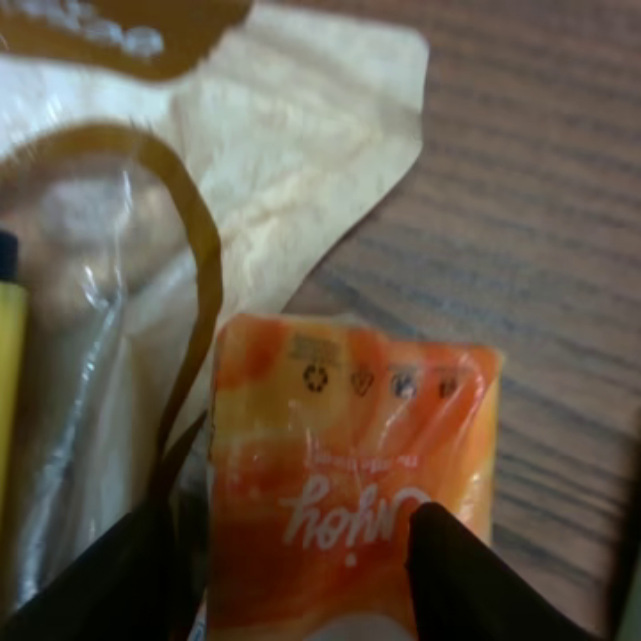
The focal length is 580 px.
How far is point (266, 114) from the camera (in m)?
0.103
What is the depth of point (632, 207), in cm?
13.4
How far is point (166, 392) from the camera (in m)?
0.118
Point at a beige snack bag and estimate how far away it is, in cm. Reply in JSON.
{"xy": [170, 109], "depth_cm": 9.4}
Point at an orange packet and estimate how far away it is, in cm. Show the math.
Position in the image: (357, 412)
Opposite edges: (213, 477), (492, 493)
Span in the image = sqrt((492 - 213)^2 + (493 - 477)^2) = 279 px
Physical span ≈ 4.8 cm
Distance = focal length * physical span / span in the image = 580 * 4.8 / 279 = 10.0 cm
